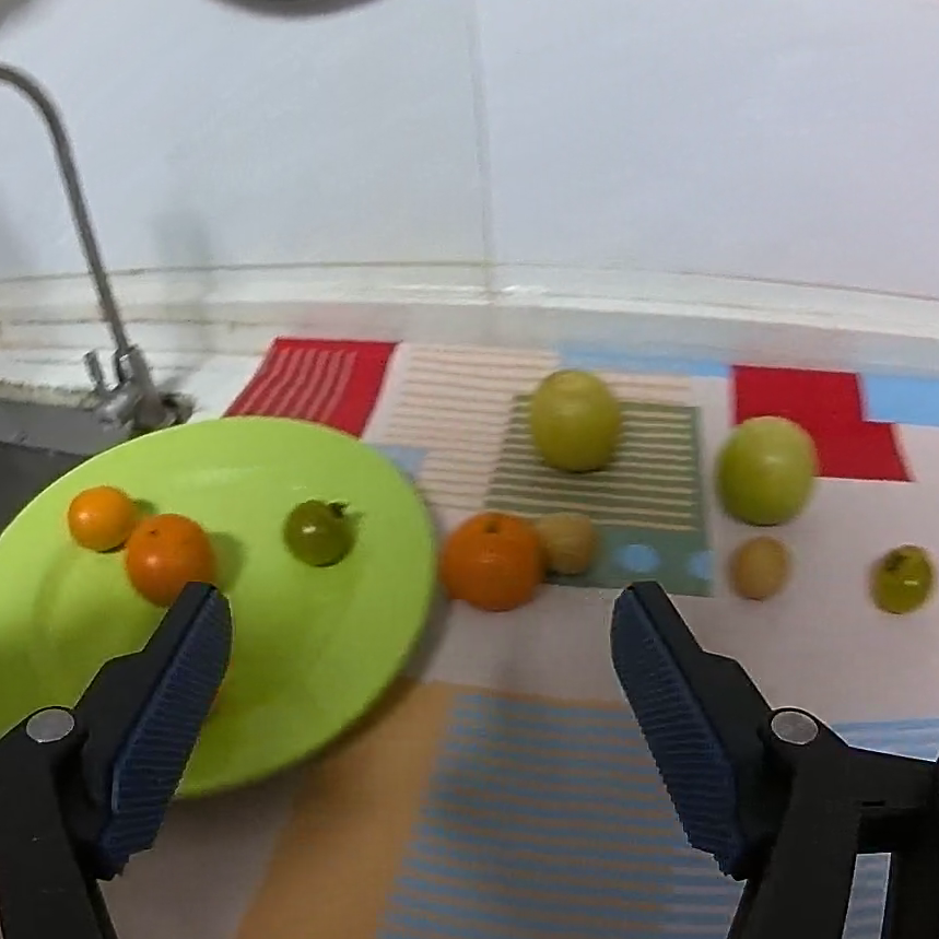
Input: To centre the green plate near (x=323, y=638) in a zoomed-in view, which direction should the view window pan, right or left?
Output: Left.
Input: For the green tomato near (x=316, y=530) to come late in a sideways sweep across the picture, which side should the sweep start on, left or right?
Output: Right.
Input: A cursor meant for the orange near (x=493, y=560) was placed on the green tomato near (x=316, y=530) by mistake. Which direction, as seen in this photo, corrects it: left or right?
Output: Right.
